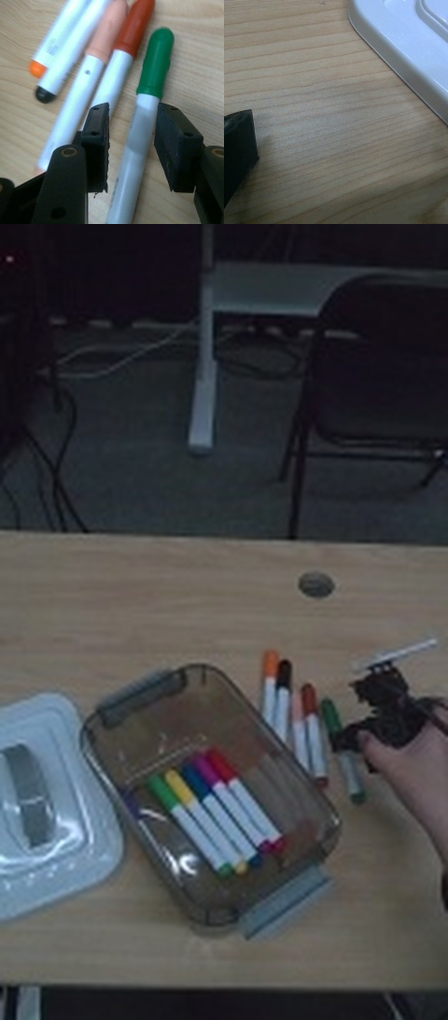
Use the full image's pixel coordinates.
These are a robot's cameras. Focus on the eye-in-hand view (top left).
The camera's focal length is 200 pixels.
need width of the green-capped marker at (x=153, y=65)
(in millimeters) 16 millimeters.
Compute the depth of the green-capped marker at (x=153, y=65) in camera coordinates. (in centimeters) 12.7 centimeters.
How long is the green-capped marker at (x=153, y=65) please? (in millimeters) 45 millimeters.
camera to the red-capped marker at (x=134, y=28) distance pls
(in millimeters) 133 millimeters.
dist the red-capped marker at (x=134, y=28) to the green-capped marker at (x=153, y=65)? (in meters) 0.029 meters.
